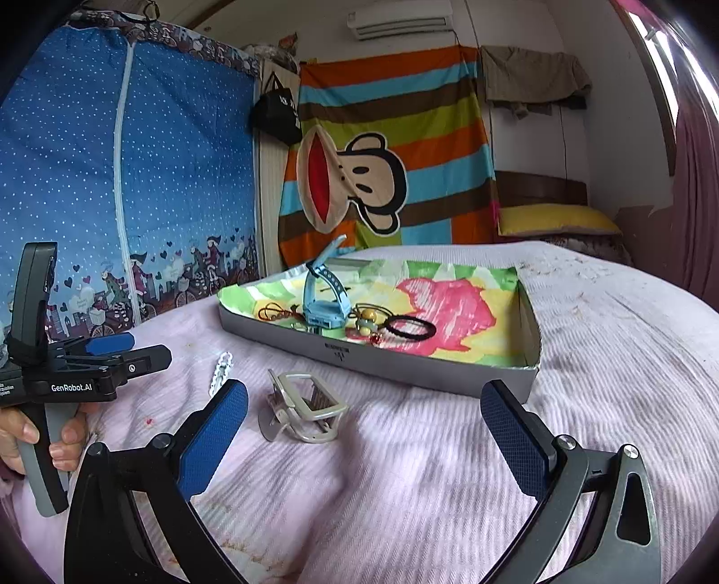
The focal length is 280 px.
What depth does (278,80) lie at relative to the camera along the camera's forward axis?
1195 mm

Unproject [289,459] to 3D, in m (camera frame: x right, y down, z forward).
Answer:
(-0.046, 0.099, 0.150)

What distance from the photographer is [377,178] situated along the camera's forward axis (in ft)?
5.091

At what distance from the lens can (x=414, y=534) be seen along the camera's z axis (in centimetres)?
9.9

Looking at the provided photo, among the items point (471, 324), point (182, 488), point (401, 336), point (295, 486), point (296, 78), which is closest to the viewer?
point (182, 488)

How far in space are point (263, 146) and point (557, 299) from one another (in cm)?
154.0

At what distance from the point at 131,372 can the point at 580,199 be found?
6.795ft

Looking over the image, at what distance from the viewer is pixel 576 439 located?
0.124 metres

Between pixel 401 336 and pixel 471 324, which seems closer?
pixel 401 336

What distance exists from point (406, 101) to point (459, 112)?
0.360 m

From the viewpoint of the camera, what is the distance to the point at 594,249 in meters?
0.921

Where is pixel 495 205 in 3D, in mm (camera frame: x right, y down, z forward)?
(707, -512, 1271)

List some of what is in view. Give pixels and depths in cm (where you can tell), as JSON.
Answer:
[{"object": "beaded charm", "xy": [366, 318], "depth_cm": 29.5}, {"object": "blue watch", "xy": [325, 310], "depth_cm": 32.2}, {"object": "red cord", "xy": [274, 312]}, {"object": "black hair tie", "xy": [410, 326]}, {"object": "blue dotted curtain", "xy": [108, 189]}]

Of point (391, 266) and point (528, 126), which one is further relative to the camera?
point (528, 126)

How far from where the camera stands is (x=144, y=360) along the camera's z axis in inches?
5.70

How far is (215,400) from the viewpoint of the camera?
3.43 inches

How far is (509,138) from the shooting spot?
1370mm

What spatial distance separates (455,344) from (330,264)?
30.6 cm
